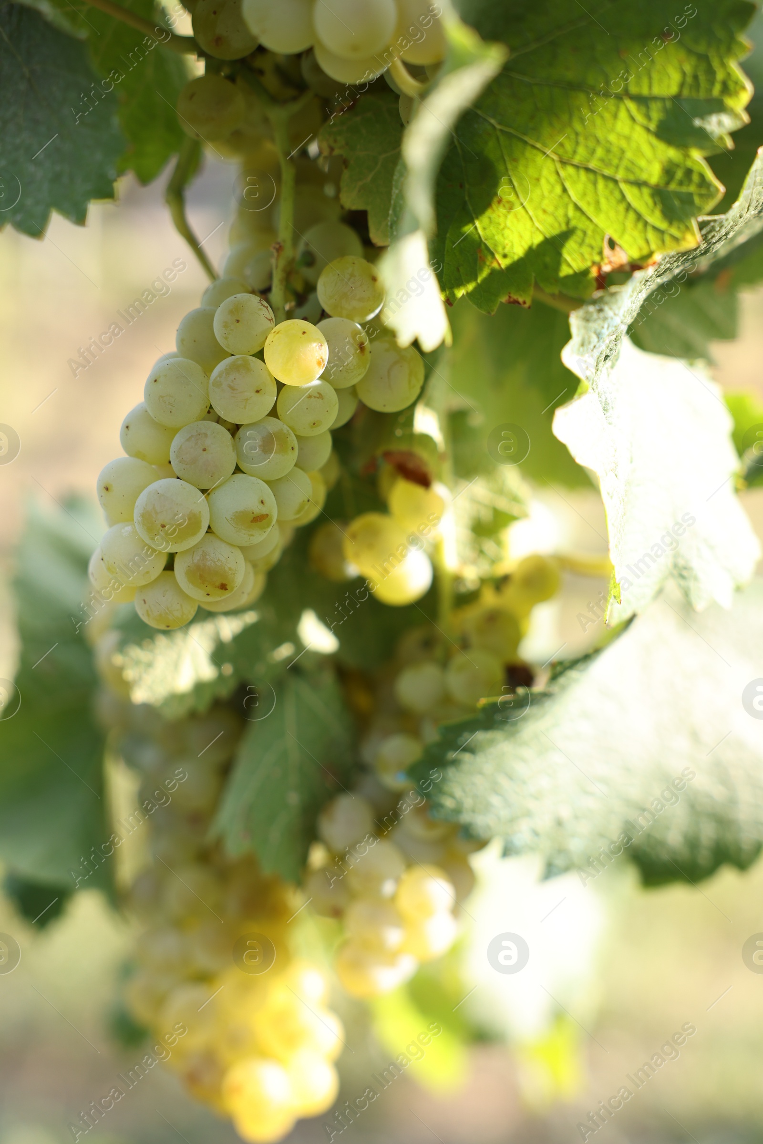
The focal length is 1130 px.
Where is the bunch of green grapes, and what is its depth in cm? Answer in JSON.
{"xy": [240, 439], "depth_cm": 25.6}
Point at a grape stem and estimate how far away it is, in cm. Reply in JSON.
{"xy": [287, 185], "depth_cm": 26.7}
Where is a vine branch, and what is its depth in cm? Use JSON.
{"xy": [180, 199], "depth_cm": 31.4}
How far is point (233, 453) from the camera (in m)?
0.26
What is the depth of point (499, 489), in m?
0.36
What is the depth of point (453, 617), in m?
0.38
